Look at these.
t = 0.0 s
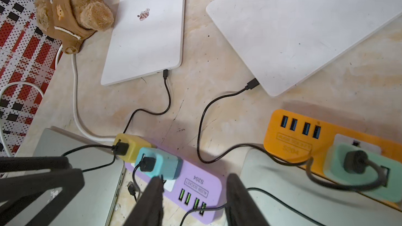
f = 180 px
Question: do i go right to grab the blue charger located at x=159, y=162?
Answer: No.

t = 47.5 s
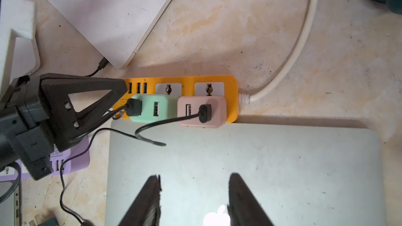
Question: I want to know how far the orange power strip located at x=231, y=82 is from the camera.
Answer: About 20.0 centimetres.

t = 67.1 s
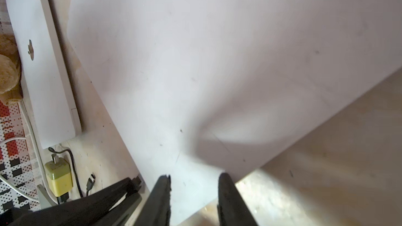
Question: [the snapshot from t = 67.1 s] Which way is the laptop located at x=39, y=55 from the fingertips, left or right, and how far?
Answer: 23.9 centimetres left.

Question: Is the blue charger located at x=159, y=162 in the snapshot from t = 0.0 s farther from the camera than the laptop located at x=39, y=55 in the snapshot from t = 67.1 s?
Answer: No.

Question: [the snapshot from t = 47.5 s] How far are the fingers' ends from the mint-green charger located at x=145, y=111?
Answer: About 9.5 centimetres.

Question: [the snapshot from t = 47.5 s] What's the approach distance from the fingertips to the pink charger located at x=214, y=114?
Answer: About 6.8 centimetres.

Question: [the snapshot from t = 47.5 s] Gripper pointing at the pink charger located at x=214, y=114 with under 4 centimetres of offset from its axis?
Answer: Yes.

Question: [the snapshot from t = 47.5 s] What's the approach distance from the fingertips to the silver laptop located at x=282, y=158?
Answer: About 8.0 centimetres.

